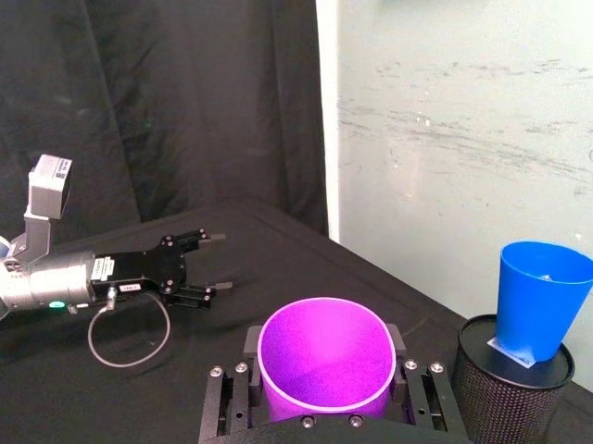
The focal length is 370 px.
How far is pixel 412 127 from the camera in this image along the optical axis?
80.1 cm

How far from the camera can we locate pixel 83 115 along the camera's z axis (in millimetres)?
699

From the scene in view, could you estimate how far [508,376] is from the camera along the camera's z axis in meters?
0.274

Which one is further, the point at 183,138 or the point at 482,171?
the point at 183,138

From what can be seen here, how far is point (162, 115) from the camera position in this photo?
31.03 inches

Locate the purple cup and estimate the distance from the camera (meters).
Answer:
(322,356), 0.168 meters

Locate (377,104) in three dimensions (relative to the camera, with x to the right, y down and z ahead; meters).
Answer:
(0.196, -0.284, 0.875)

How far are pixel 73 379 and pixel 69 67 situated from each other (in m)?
0.553

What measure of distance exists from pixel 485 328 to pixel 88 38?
2.568ft

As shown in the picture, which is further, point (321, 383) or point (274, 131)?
point (274, 131)

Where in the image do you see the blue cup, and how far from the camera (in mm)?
[538,301], 260 mm

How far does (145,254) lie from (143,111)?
462 mm

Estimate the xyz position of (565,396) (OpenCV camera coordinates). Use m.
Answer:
(0.270, 0.174, 0.363)

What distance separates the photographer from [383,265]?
1027 mm

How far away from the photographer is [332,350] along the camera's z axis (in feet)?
0.546

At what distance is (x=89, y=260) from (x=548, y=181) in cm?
67.3

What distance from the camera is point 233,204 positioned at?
0.892 m

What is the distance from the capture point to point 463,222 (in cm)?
75.3

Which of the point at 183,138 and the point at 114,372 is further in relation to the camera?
the point at 183,138
